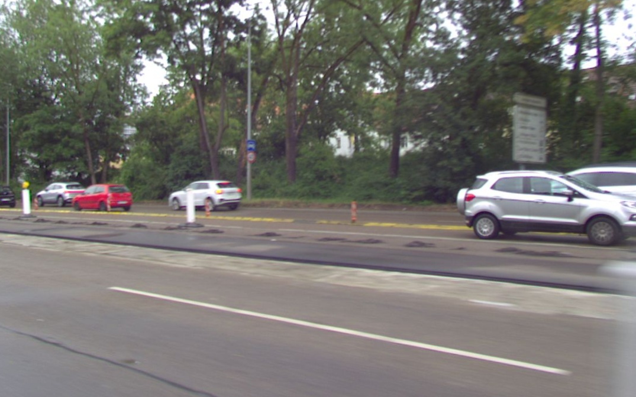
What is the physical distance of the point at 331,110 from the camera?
3941cm

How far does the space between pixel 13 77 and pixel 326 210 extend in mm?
31787

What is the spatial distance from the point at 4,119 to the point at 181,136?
22.9 meters

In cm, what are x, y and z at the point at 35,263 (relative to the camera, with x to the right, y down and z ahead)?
(-532, 119, 1077)

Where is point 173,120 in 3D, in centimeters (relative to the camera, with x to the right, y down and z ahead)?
(-1145, -596, 4582)

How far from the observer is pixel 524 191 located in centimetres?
1381

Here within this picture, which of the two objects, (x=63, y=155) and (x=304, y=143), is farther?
(x=63, y=155)

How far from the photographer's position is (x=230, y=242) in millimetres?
14128

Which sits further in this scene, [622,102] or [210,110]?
[210,110]

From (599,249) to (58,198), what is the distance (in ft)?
112

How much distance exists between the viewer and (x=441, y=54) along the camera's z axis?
2402 cm

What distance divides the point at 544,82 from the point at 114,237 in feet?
61.9

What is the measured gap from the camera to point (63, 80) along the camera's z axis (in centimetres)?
4134

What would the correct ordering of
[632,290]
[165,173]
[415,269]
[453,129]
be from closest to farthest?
[632,290] < [415,269] < [453,129] < [165,173]

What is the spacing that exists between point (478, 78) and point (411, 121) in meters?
3.14

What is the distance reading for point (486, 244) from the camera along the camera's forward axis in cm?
1325

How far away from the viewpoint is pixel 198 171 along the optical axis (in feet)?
118

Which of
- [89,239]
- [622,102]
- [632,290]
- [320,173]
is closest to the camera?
[632,290]

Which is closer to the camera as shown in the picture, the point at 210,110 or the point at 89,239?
the point at 89,239

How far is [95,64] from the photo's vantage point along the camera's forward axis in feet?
156

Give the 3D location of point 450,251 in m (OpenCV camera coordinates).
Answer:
(2.59, 1.02, 11.91)

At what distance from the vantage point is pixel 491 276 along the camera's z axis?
29.9 feet

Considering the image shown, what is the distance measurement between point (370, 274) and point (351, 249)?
9.86 feet
